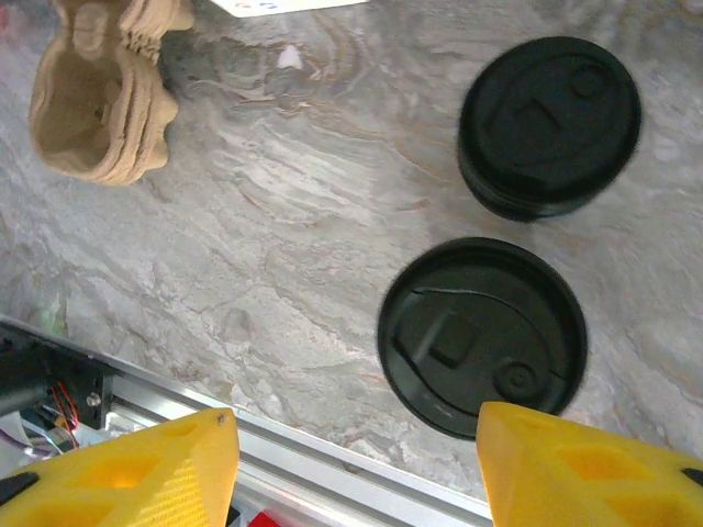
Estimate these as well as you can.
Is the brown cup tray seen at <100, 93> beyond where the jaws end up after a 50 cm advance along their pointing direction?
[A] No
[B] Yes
[A]
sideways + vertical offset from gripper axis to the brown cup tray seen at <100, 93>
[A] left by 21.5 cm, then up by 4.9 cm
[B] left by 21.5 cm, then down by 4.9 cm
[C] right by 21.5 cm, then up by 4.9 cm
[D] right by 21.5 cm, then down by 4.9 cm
[A]
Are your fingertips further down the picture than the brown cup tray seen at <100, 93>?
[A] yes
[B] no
[A]
